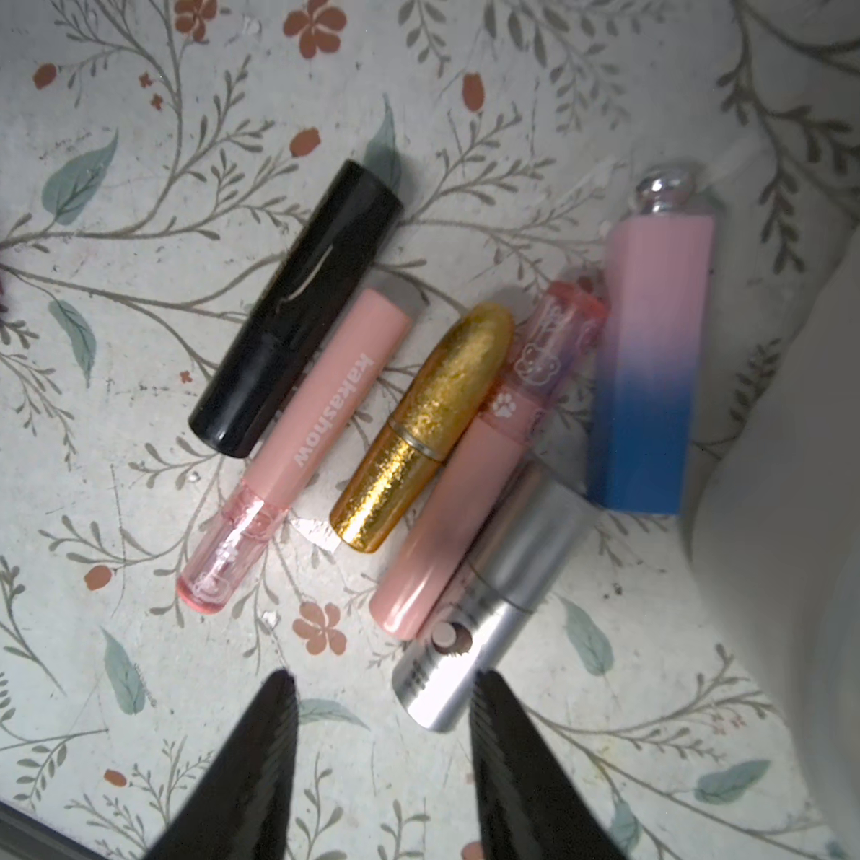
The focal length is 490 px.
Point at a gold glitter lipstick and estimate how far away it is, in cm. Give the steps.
Pixel: (438, 407)
Opposite edges: (350, 544), (502, 306)
Span in pixels = sqrt((502 - 350)**2 + (544 - 306)**2) = 282 px
Actual span ~ 7.6 cm
Depth = focal length * actual span / span in pixels = 490 * 7.6 / 282 = 13.2 cm
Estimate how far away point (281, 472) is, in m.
0.14
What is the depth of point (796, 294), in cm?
13.7
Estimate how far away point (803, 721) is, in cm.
8.6
